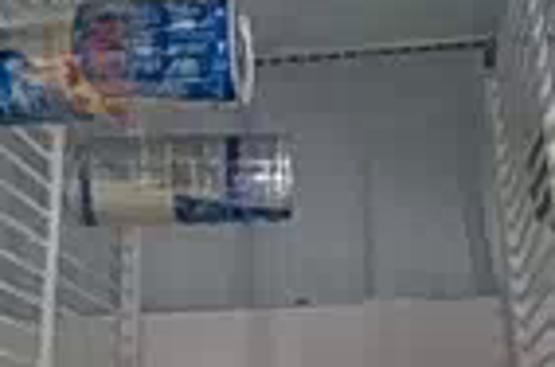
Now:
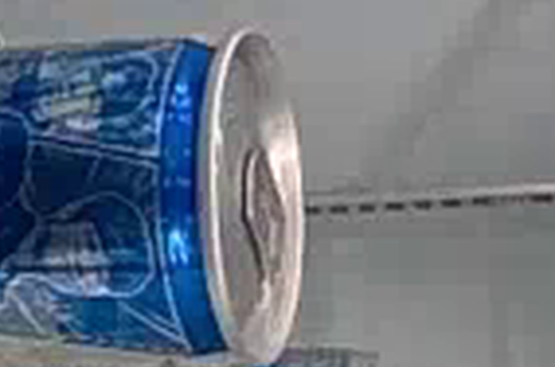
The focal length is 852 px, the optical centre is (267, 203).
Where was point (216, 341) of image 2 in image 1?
[233, 94]
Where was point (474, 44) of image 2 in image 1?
out of view
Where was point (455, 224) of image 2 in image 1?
[333, 71]
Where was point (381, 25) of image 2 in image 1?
out of view
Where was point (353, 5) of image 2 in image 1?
out of view
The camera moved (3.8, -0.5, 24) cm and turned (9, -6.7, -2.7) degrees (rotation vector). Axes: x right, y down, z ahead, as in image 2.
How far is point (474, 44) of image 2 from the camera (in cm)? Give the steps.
Same point in image 1: out of view, so can't triangulate
Depth by eye ≈ 30.8 cm
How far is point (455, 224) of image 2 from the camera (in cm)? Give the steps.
Same point in image 1: (333, 71)
Lens distortion: small
Without the rotation = (333, 71) rotated by (-9, 6.7, 2.7) degrees = (436, 211)
Parallax in x = 436 - 455 = -19 px
Pixels from centre = 436 - 267 = 169 px
Depth = (focal length × move right - pixels from centre × move ahead) / parallax = (852 × 3.8 - 169 × 24) / (-19) = (3237.6 - 4056) / (-19) = -818.4 / (-19) = 43.1 cm
